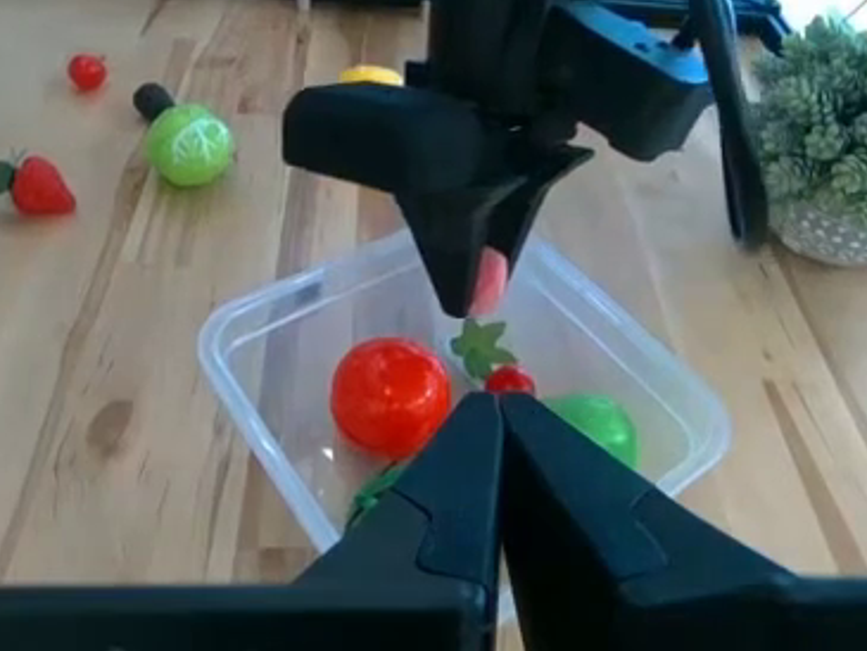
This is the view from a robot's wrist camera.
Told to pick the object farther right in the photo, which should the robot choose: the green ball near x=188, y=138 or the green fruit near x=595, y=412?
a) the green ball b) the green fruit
b
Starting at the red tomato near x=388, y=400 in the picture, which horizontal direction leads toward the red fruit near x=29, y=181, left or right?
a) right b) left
b
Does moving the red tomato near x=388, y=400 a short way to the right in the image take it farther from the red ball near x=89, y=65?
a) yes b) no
a
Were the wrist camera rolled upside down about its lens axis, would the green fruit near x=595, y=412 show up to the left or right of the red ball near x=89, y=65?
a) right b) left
b
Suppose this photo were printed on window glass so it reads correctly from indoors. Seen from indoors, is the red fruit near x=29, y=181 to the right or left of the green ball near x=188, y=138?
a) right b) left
b
